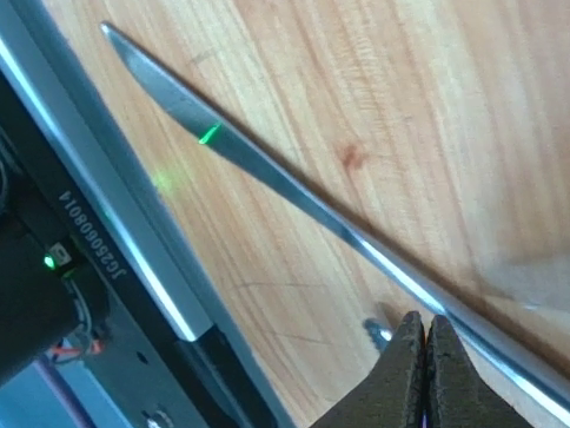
**Question:** How far off is point (482, 229) from whoever took this picture?
(a) 10.2 inches (b) 5.6 inches
**Answer:** (b) 5.6 inches

**Question:** quick q: the slim silver knife at (348, 229) under 10 inches from the cam?
(a) No (b) Yes
**Answer:** (b) Yes

**Question:** how far point (477, 26) from the slim silver knife at (348, 229)
(a) 2.5 inches (b) 5.4 inches
**Answer:** (a) 2.5 inches

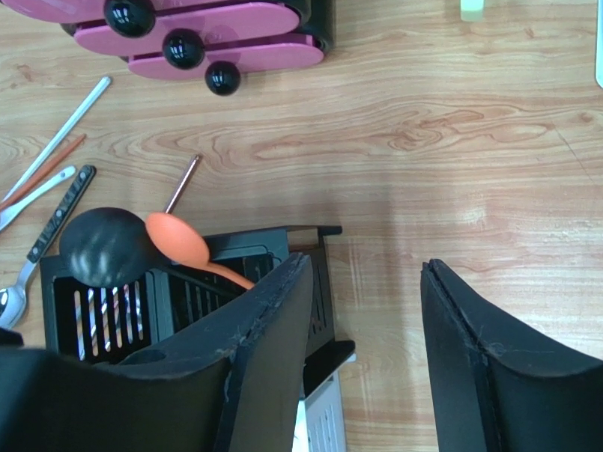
**Question:** How far off is the black spoon at (103, 246) from whoever took this picture?
(a) 12.2 inches (b) 53.7 inches (c) 112.9 inches (d) 25.6 inches
**Answer:** (a) 12.2 inches

**Question:** quick q: point (248, 206) under 40 inches from the cam?
(a) Yes (b) No
**Answer:** (a) Yes

**Question:** how far the black spoon at (103, 246) from the white spoon at (38, 191)
(a) 21.5 inches (b) 10.9 inches
**Answer:** (b) 10.9 inches

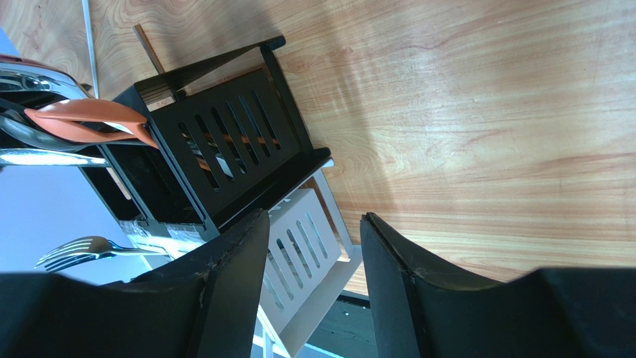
**Question:** How far off is the fork at (82, 249) from whoever took this picture?
(a) 11.6 inches (b) 21.5 inches
**Answer:** (a) 11.6 inches

**Question:** quick q: point (207, 246) under 8.8 inches from the cam?
(a) Yes (b) No
**Answer:** (a) Yes

**Question:** how far point (382, 167) from the fork at (82, 249)
(a) 3.3 inches (b) 11.2 inches (c) 1.8 inches (d) 6.0 inches
**Answer:** (b) 11.2 inches

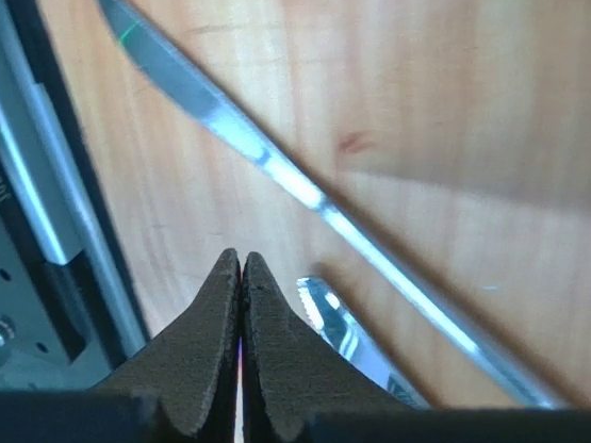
**Question:** How far off is point (241, 204) from whoever took this picture?
(a) 4.9 inches (b) 7.4 inches (c) 11.3 inches (d) 3.2 inches
**Answer:** (b) 7.4 inches

**Question:** quick q: the knife at (307, 182) under 3 inches from the cam?
(a) Yes (b) No
**Answer:** (b) No

**Question:** how far the knife at (307, 182) from point (377, 239)
In inches, please.
**Answer:** 0.9 inches.

